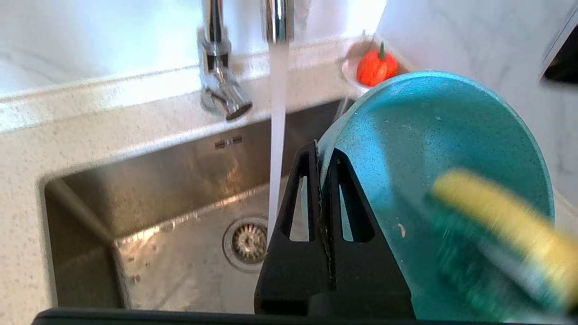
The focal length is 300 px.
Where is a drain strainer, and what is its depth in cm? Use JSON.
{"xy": [245, 233], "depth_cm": 58.7}
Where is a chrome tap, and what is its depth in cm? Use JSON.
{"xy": [223, 96], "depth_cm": 37.5}
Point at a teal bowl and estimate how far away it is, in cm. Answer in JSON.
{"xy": [428, 124], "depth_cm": 16.3}
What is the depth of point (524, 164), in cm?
14.7
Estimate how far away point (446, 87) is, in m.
0.142
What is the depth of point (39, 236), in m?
0.316
